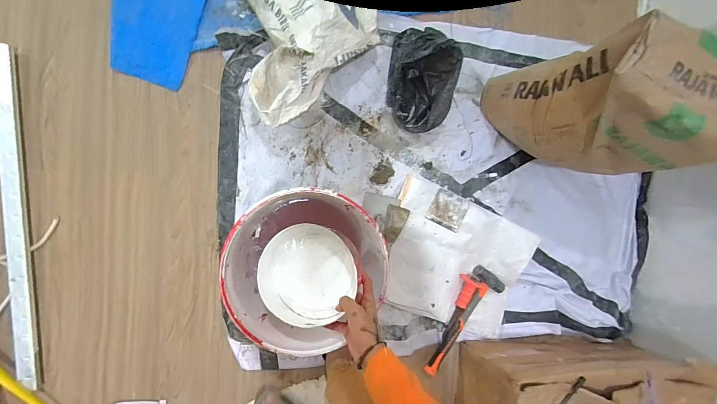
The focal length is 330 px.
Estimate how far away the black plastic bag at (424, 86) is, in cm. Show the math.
Edges: (425, 28), (424, 133)
Actual size across the view ≈ 28.7 cm
Size in pixels = √((425 - 424)² + (133 - 28)²) = 105 px
Distance = focal length × actual size / size in pixels = 330 × 28.7 / 105 = 90.2 cm
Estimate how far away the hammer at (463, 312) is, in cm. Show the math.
Edges: (498, 278), (424, 370)
Actual size across the view ≈ 36.1 cm
Size in pixels = √((498 - 424)² + (370 - 278)²) = 118 px
Distance = focal length × actual size / size in pixels = 330 × 36.1 / 118 = 101.0 cm
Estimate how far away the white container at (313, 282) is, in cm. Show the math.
Edges: (307, 223), (307, 327)
Actual size across the view ≈ 19.0 cm
Size in pixels = 327 - 223 = 104 px
Distance = focal length × actual size / size in pixels = 330 × 19.0 / 104 = 60.3 cm
